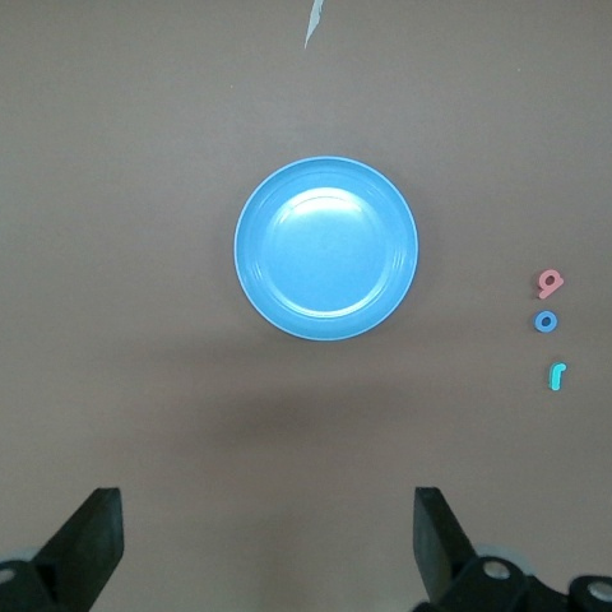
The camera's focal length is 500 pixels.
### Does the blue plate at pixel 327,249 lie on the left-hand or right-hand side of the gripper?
Right

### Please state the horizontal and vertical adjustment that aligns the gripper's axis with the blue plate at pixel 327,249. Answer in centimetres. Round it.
4cm to the right; 10cm up

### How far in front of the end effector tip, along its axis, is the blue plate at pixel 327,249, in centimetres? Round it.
40cm

